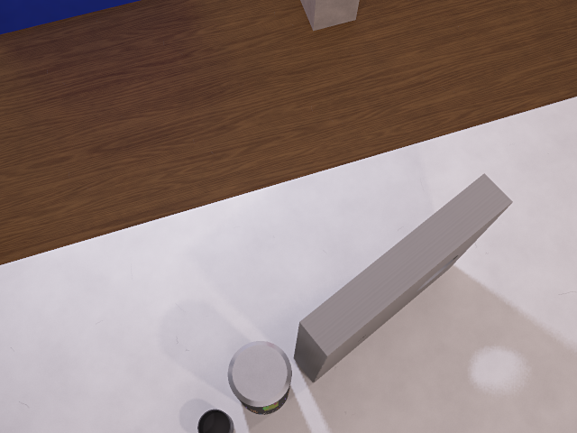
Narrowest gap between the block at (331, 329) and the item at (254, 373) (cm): 1.6
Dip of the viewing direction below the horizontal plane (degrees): 69
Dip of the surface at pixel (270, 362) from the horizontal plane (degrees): 0
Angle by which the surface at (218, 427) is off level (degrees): 0
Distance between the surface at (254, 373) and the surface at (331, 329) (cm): 8.7
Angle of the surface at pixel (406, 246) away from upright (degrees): 90
